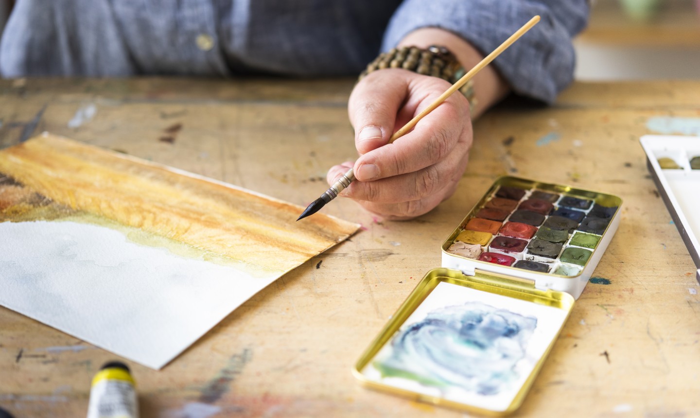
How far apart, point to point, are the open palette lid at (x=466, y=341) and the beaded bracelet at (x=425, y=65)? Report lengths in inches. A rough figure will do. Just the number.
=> 10
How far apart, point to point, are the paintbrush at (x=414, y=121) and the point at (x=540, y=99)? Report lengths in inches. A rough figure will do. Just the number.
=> 10
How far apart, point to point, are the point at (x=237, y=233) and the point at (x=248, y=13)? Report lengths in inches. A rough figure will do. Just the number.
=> 12
